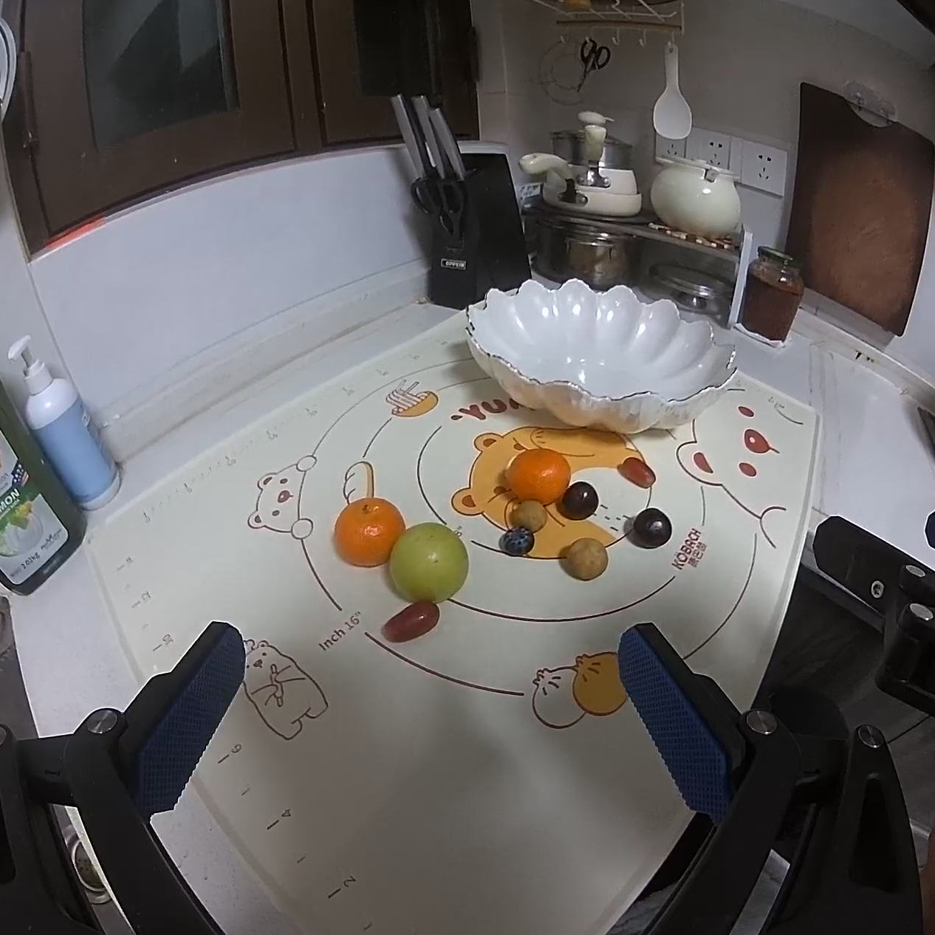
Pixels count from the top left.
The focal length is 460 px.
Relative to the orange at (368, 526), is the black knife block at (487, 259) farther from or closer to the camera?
farther
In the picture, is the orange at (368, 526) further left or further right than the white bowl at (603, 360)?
left
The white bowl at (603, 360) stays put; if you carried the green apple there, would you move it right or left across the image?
right
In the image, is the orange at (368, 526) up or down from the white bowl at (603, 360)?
down
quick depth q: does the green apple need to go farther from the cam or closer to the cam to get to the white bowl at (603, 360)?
farther
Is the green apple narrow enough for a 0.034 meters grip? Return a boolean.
False
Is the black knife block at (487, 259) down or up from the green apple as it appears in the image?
up
